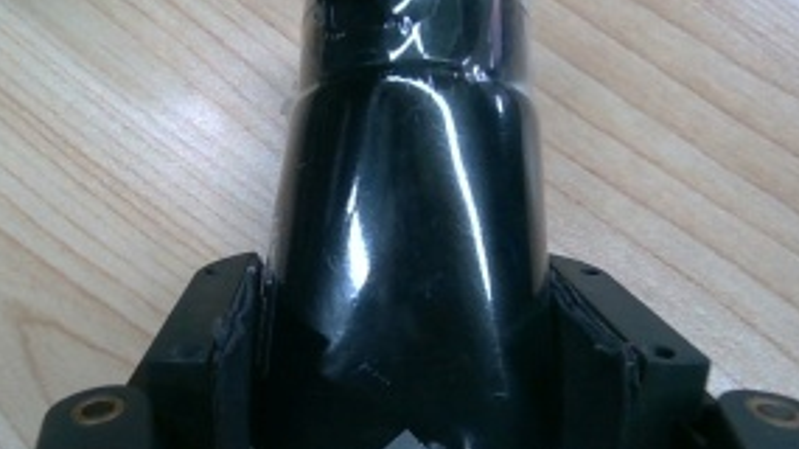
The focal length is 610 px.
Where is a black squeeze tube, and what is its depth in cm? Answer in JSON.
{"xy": [405, 346], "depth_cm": 7.5}
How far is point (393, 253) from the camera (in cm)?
7.7
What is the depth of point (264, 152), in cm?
12.3
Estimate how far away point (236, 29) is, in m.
0.13
